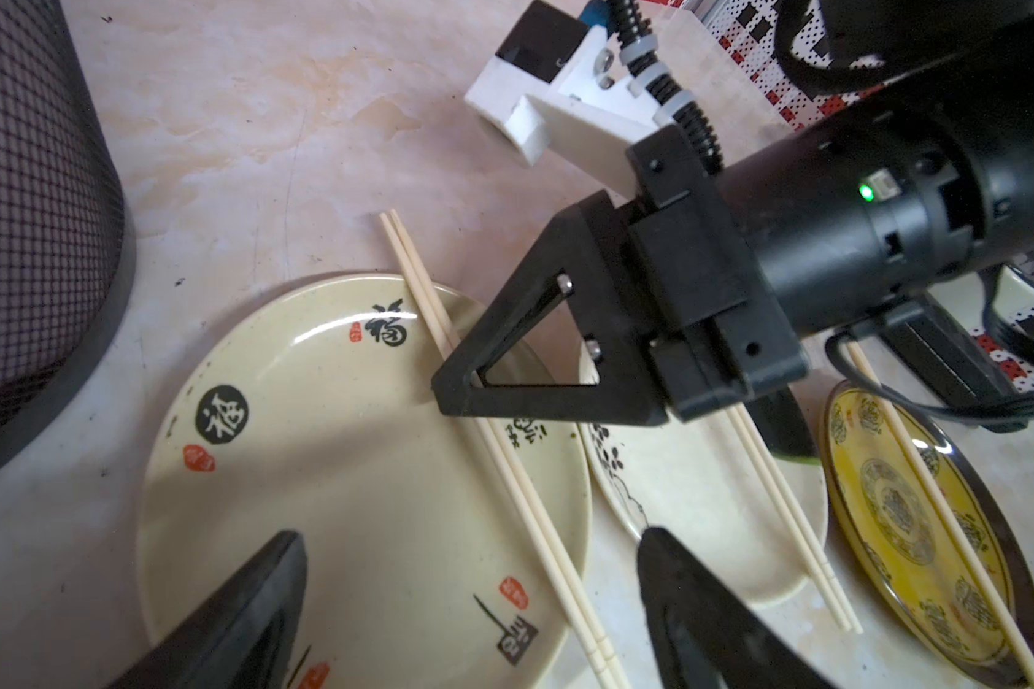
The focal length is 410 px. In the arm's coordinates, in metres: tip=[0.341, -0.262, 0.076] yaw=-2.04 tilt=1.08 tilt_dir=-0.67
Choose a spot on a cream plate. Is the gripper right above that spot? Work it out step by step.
Cream plate: pixel (321, 462)
Spot straight below the gripper: (409, 568)
Error right in the image: about -0.035 m
Error up in the image: about 0.029 m
Image right, in the arm's axes = (cos(yaw), sin(yaw)) = (cos(-2.04), sin(-2.04)) = (-0.452, -0.892)
Image up, in the arm's axes = (-sin(yaw), cos(yaw)) = (0.892, -0.452)
Move = error right * image right + error up * image up = -0.035 * (-0.452, -0.892) + 0.029 * (0.892, -0.452) = (0.042, 0.018) m
Goal = tip + move = (0.341, -0.262) + (0.042, 0.018) = (0.383, -0.244) m
Distance to move = sqrt(0.042^2 + 0.018^2) = 0.046 m
Lined up (within 0.02 m)? 0.046 >= 0.02, so no
